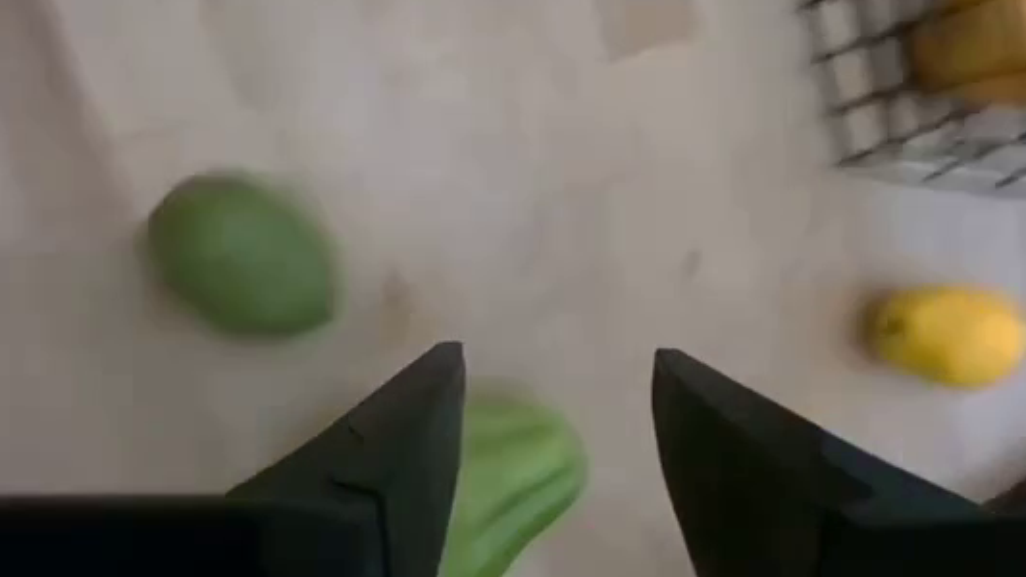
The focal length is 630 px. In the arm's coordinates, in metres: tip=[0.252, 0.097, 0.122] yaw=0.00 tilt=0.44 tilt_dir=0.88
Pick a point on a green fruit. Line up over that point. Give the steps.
Green fruit: at (239, 250)
Going straight down, the gripper lands at: (434, 304)
Offset right in the image ≈ -0.063 m
Offset up in the image ≈ 0.020 m
Image right, in the arm's axes = (cos(yaw), sin(yaw)) = (cos(0.00), sin(0.00)) = (1.000, 0.000)
Image up, in the arm's axes = (-sin(yaw), cos(yaw)) = (0.000, 1.000)
Move = offset right × image right + offset up × image up = -0.063 × (1.000, 0.000) + 0.020 × (0.000, 1.000) = (-0.063, 0.020) m
New position = tip + move = (0.252, 0.097) + (-0.063, 0.020) = (0.189, 0.117) m
Distance to move = √((-0.063)² + 0.020²) = 0.066 m
Lined up before moving (within 0.02 m)? 0.066 ≥ 0.02, so no
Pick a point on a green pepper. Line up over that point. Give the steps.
Green pepper: at (522, 452)
Going straight down, the gripper lands at: (434, 304)
Offset right in the image ≈ 0.023 m
Offset up in the image ≈ -0.047 m
Image right, in the arm's axes = (cos(yaw), sin(yaw)) = (cos(0.00), sin(0.00)) = (1.000, 0.000)
Image up, in the arm's axes = (-sin(yaw), cos(yaw)) = (0.000, 1.000)
Move = offset right × image right + offset up × image up = 0.023 × (1.000, 0.000) + (-0.047) × (0.000, 1.000) = (0.023, -0.047) m
New position = tip + move = (0.252, 0.097) + (0.023, -0.047) = (0.275, 0.050) m
Distance to move = √(0.023² + (-0.047)²) = 0.052 m
Lined up before moving (within 0.02 m)? 0.052 ≥ 0.02, so no
